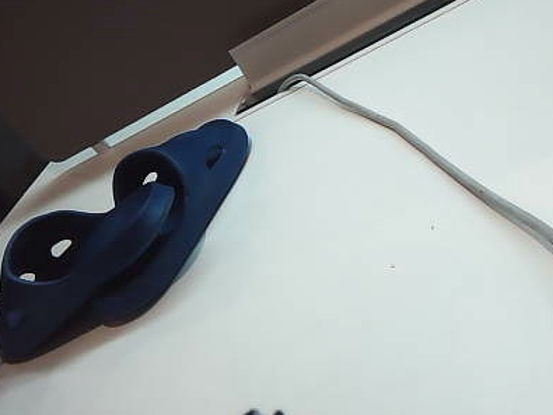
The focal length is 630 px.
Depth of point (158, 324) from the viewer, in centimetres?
54.6 cm.
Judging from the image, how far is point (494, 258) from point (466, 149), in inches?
4.8 in.
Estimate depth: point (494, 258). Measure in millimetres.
365 mm.
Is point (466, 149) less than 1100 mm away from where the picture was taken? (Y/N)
Y.
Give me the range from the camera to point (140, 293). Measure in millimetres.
570 mm.
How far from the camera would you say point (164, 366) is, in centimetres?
49.4 cm.
